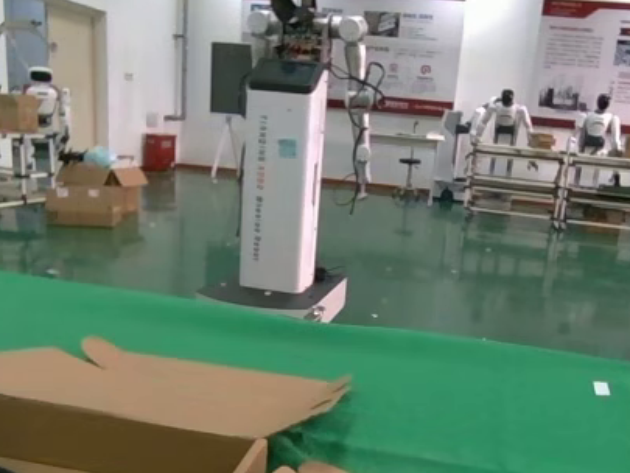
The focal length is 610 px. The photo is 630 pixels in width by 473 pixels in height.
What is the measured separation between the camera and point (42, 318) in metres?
0.806

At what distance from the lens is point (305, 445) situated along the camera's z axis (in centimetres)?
51.9

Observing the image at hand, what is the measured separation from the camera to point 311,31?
102.60 inches

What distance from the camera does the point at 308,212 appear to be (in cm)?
260.9

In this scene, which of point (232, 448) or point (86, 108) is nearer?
point (232, 448)

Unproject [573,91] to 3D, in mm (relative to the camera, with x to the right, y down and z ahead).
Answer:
(2695, -1520, 6236)

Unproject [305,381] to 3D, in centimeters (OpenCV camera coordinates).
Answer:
(-0.9, 15.5, 64.2)

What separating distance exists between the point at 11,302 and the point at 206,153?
6.755m

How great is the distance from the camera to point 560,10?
243.68 inches

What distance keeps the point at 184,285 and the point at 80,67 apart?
383.6 centimetres

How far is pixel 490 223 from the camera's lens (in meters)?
5.788

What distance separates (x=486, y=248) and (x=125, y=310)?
4.347m

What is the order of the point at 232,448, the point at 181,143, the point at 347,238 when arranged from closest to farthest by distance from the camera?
the point at 232,448 → the point at 347,238 → the point at 181,143

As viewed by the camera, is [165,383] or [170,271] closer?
[165,383]

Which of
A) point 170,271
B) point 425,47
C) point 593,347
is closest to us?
point 593,347

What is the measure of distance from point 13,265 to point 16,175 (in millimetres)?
1828

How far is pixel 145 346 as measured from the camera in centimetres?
73.9

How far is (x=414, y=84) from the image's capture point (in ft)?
21.772

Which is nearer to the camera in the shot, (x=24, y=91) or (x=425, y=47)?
(x=24, y=91)

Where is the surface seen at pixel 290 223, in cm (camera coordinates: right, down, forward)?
(-9.8, -5.1, 259.2)

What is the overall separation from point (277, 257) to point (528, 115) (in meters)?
4.569

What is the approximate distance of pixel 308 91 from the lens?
8.117ft

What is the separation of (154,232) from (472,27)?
3.915 metres
